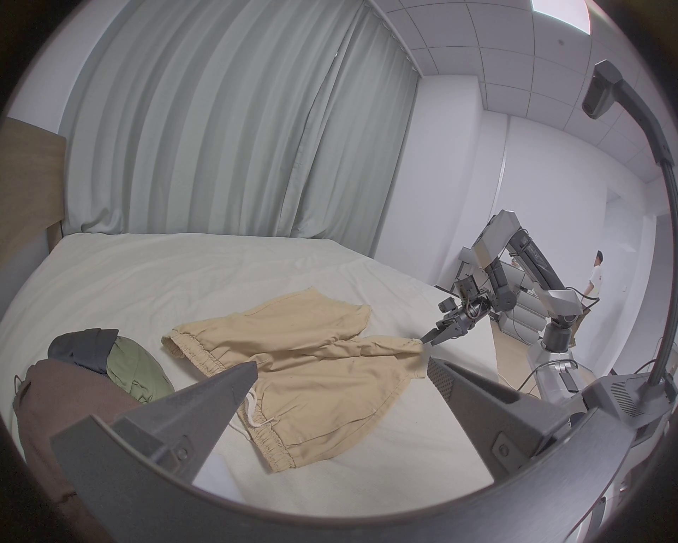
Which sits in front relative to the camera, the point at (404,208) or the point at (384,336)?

point at (384,336)

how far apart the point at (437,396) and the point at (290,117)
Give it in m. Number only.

1.565

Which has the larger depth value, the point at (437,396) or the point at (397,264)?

point at (397,264)

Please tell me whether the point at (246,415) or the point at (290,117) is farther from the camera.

point at (290,117)

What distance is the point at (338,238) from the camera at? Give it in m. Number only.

1.906

